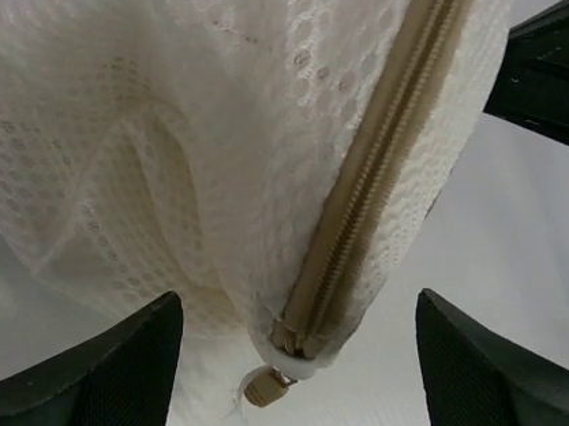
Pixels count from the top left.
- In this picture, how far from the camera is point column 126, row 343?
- 10.5 centimetres from the camera.
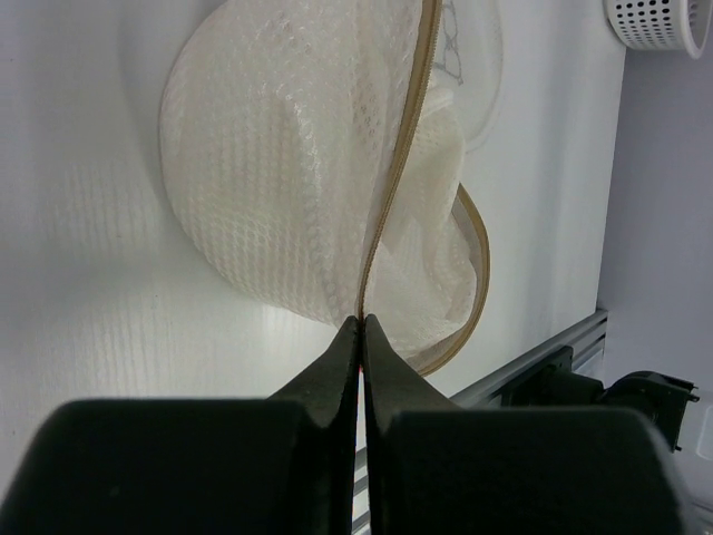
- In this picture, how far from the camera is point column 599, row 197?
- 62.9 centimetres from the camera.
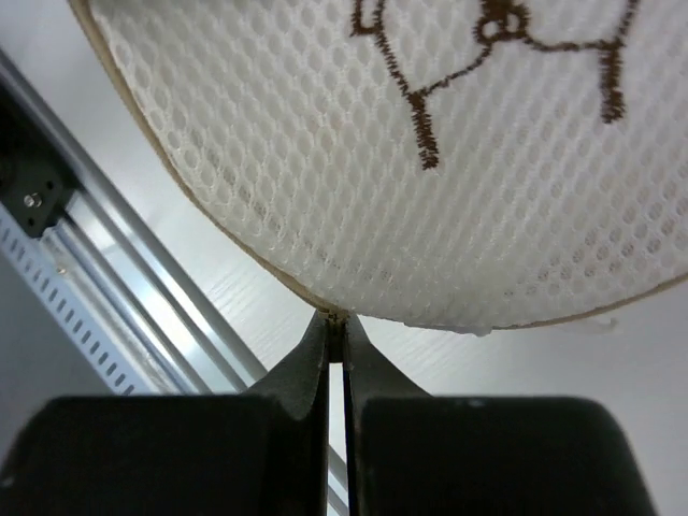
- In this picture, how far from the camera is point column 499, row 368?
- 21.6 centimetres from the camera.
